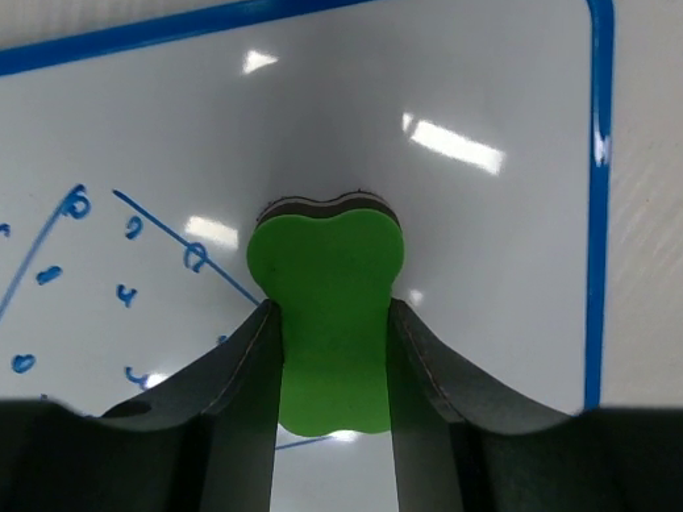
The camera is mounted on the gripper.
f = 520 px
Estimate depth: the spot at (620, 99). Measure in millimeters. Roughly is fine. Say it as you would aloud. One hundred thirty-nine millimetres
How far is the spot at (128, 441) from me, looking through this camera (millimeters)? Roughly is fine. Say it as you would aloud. Forty-two millimetres
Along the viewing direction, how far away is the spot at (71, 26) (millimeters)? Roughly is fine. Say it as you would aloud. One hundred twenty-seven millimetres
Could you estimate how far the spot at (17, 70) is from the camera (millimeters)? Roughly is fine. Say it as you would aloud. One hundred thirty millimetres
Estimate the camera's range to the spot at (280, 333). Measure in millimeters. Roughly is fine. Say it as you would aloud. One hundred thirty-seven millimetres
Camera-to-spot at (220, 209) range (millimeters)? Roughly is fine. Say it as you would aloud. One hundred forty-seven millimetres
